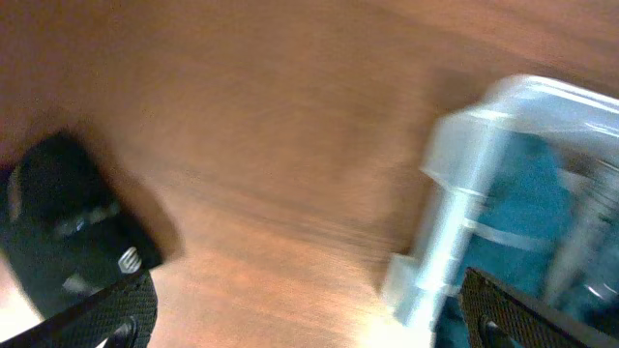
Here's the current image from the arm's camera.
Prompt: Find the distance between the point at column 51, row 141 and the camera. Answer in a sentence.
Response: The depth is 34.1 cm.

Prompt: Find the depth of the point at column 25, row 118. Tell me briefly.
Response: About 35.4 cm.

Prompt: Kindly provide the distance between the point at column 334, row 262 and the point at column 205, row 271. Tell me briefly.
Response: Best guess: 15.6 cm.

